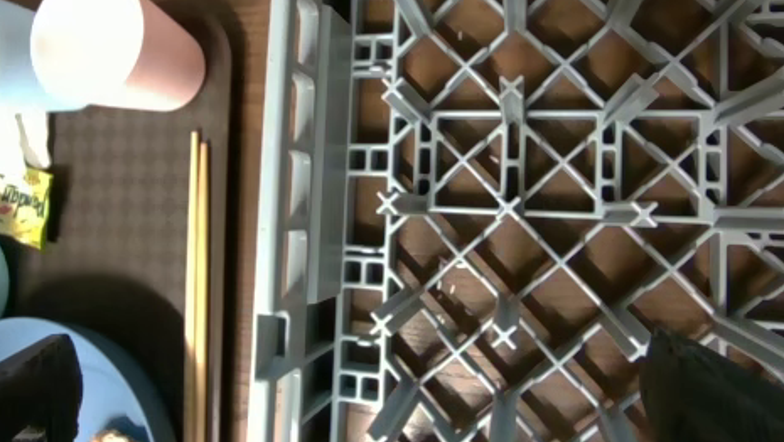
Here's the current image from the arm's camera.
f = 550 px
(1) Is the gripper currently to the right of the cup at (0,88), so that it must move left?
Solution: Yep.
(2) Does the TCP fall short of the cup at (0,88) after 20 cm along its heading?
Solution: Yep.
